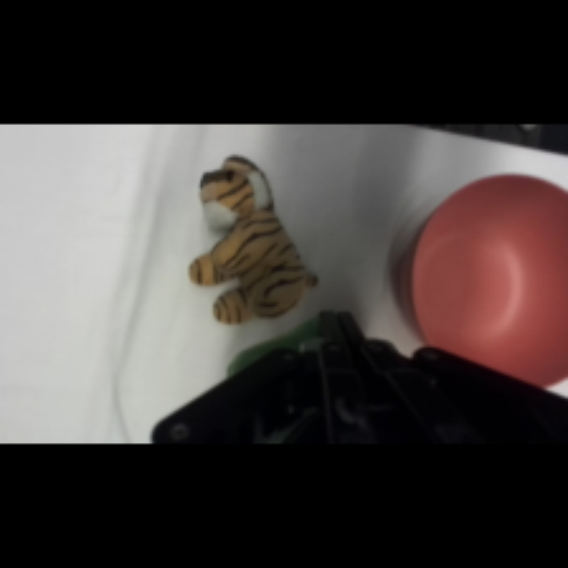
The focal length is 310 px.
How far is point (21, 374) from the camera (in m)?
0.280
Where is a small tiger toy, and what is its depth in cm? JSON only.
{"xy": [249, 247], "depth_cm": 23.7}
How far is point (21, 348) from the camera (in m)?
0.280
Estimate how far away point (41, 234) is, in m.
0.282
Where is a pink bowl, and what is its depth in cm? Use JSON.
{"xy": [488, 282], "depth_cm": 31.1}
